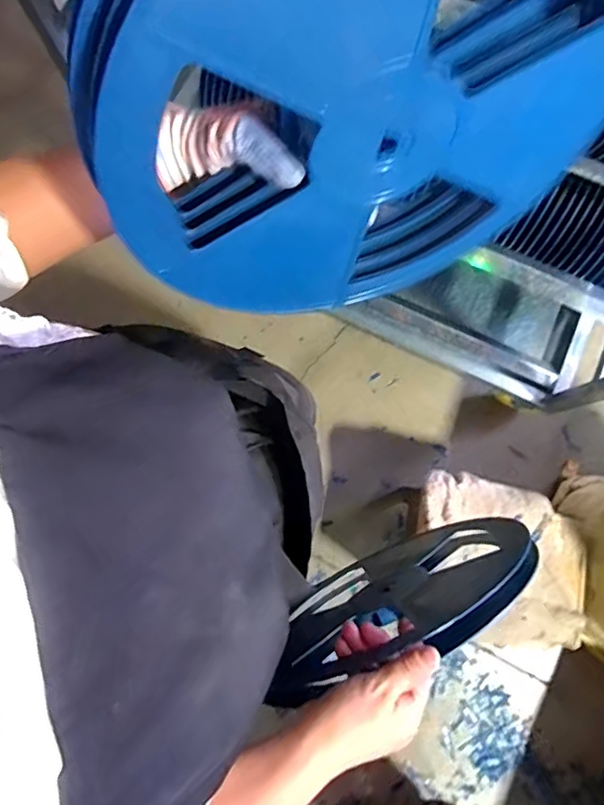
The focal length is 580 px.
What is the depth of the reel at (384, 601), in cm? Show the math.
Endpoints: (282, 653), (538, 561)
Actual span ≈ 28.4 cm
Apparent span = sqrt((538 - 282)^2 + (653 - 561)^2) = 272 px
Depth = focal length * actual span / apparent span = 580 * 28.4 / 272 = 60.6 cm
